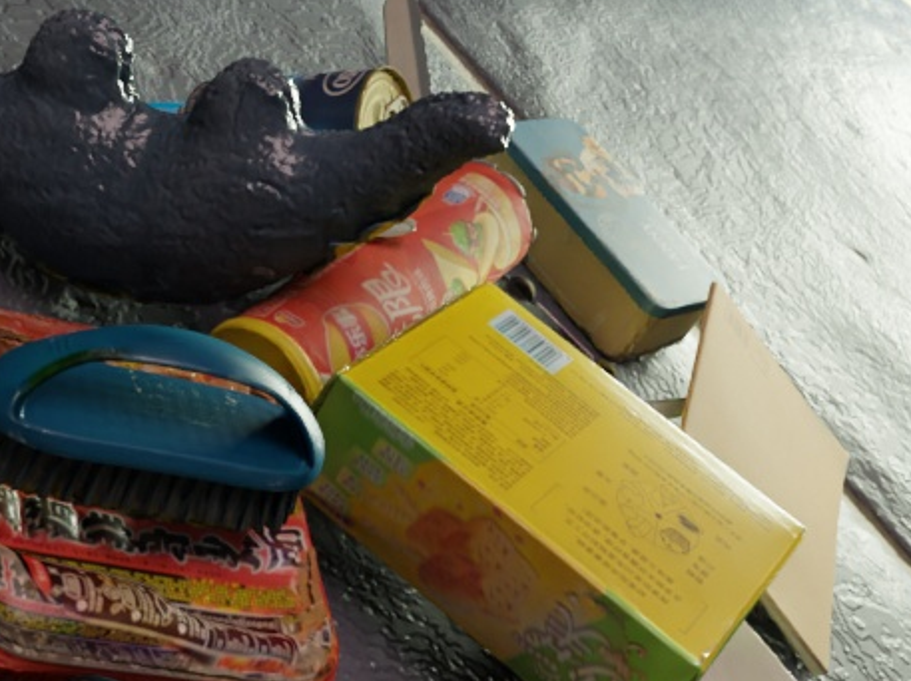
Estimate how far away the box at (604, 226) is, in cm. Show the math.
Opposite edges: (512, 133), (694, 327)
Actual size across the line of sight ≈ 16.9 cm
Apparent size = √((694 - 512)² + (327 - 133)²) = 266 px
Focal length ≈ 1830 px
Distance from the camera = focal length × actual size / apparent size = 1830 × 16.9 / 266 = 116.3 cm
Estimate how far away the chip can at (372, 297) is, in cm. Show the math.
Opposite edges: (255, 357), (521, 187)
Actual size across the line of sight ≈ 16.5 cm
Apparent size = √((521 - 255)² + (357 - 187)²) = 316 px
Distance from the camera = focal length × actual size / apparent size = 1830 × 16.5 / 316 = 95.6 cm
